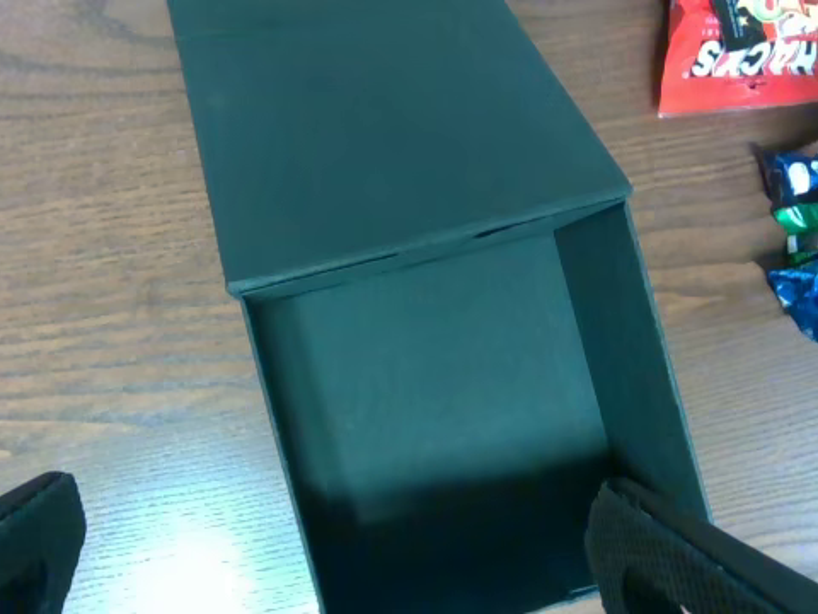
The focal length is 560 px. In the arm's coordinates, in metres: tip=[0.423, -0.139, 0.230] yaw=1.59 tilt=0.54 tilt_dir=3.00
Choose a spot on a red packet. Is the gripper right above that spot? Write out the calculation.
Red packet: pixel (767, 75)
Where the gripper would land: (291, 393)
Gap right in the picture ≈ 0.297 m
Gap up in the picture ≈ 0.200 m
Picture right, in the arm's axes = (cos(yaw), sin(yaw)) = (cos(1.59), sin(1.59)) = (-0.019, 1.000)
Picture up, in the arm's axes = (-sin(yaw), cos(yaw)) = (-1.000, -0.019)
Move = gap right × picture right + gap up × picture up = 0.297 × (-0.019, 1.000) + 0.200 × (-1.000, -0.019) = (-0.206, 0.293) m
Target = tip + move = (0.423, -0.139) + (-0.206, 0.293) = (0.217, 0.154) m
Length of the move = √((-0.206)² + 0.293²) = 0.358 m
Lined up (within 0.02 m)? 0.358 ≥ 0.02, so no
